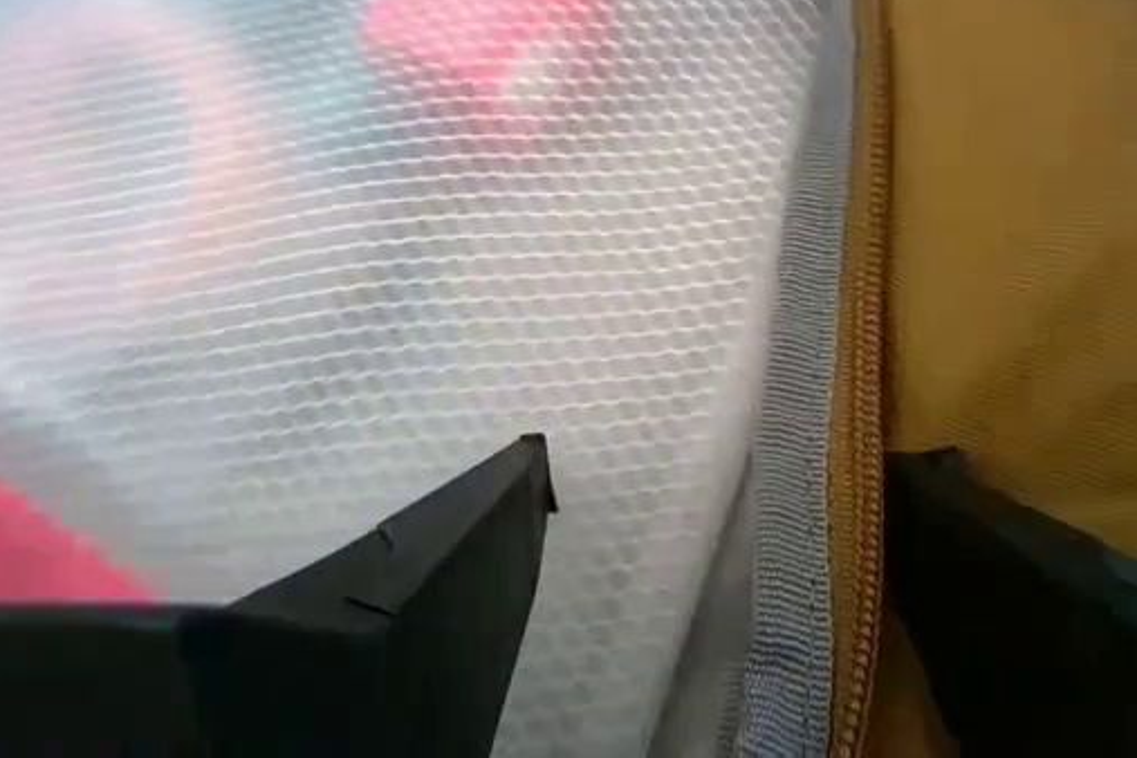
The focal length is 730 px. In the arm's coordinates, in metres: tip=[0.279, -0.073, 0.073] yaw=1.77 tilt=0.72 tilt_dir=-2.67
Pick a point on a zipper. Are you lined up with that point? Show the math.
Zipper: pixel (857, 445)
Where the gripper would land if lowered straight down: (710, 487)
Offset right in the picture: about 0.021 m
Offset up in the picture: about 0.004 m
Picture right, in the arm's axes = (cos(yaw), sin(yaw)) = (cos(1.77), sin(1.77)) = (-0.198, 0.980)
Picture up, in the arm's axes = (-sin(yaw), cos(yaw)) = (-0.980, -0.198)
Move = offset right * picture right + offset up * picture up = 0.021 * (-0.198, 0.980) + 0.004 * (-0.980, -0.198) = (-0.008, 0.020) m
Target = tip + move = (0.279, -0.073) + (-0.008, 0.020) = (0.271, -0.053) m
Distance to move = sqrt((-0.008)^2 + 0.020^2) = 0.022 m
Lined up (within 0.02 m)? 0.022 >= 0.02, so no
